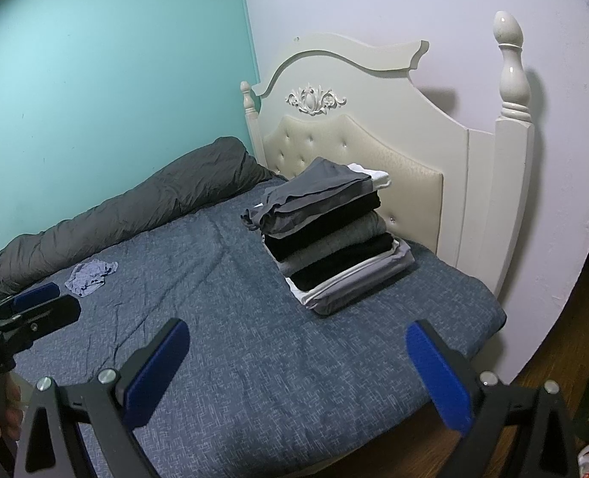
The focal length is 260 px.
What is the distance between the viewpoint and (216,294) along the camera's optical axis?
68.2 cm

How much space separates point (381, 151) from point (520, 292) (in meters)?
0.512

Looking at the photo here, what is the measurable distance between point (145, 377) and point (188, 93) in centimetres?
148.4

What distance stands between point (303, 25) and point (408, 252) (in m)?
0.918

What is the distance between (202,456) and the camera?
293mm

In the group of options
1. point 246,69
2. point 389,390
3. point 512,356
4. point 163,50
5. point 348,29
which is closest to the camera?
point 389,390

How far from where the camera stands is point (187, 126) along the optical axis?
1.255 meters

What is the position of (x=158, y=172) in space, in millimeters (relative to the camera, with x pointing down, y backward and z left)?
(-342, -1187, 692)

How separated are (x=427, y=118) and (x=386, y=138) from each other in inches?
5.85

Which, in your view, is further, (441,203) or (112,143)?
(112,143)

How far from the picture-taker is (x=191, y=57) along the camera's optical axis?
1090 millimetres

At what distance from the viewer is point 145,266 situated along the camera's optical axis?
2.858 feet

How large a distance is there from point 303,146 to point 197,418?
0.933 m

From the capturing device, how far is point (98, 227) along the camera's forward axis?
3.322 ft

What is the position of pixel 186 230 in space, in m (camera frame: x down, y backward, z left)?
(-0.036, -1.046, 0.455)

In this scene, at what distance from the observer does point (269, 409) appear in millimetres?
365

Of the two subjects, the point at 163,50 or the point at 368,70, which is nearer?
the point at 368,70

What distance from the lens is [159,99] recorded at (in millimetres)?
1124

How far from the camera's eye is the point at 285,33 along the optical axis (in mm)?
884

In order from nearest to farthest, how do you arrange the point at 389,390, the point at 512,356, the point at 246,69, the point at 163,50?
the point at 389,390
the point at 512,356
the point at 163,50
the point at 246,69

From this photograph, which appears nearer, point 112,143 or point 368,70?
point 368,70

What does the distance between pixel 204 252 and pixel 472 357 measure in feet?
2.765

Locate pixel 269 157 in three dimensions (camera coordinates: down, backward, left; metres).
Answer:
(-0.432, -1.337, 0.134)
